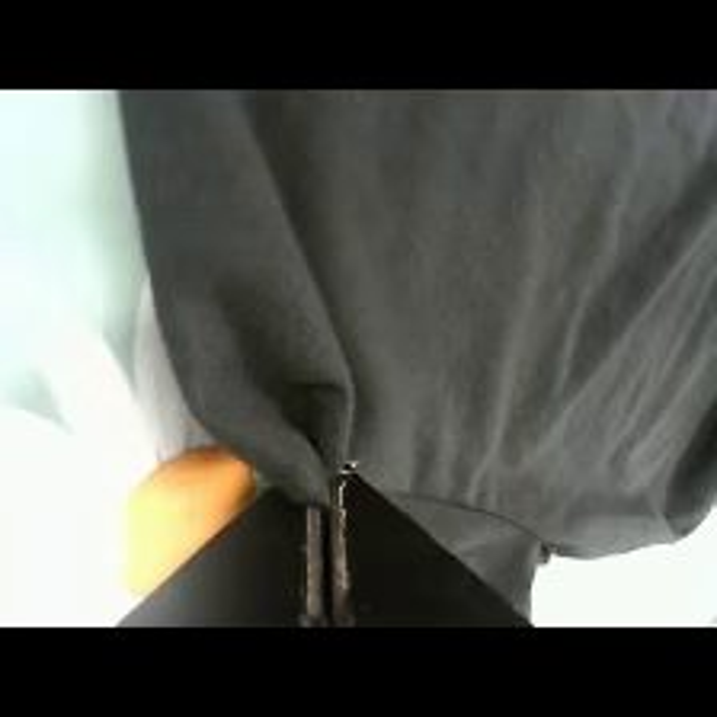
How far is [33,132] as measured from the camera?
123mm

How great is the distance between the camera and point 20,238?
12.8 centimetres

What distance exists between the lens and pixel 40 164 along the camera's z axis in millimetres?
125

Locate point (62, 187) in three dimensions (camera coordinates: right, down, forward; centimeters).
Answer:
(-4.6, -3.1, 12.9)

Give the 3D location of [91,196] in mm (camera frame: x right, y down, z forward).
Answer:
(-42, -30, 133)

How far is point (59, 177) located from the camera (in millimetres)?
128

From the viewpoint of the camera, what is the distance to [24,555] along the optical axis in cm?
14.9

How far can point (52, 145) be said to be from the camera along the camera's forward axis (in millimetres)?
126

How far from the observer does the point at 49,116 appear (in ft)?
0.406

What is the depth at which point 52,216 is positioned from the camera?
0.130m

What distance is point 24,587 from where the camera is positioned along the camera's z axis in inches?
6.01

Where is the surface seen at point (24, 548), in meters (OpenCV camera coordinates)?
(-0.060, 0.034, 0.149)
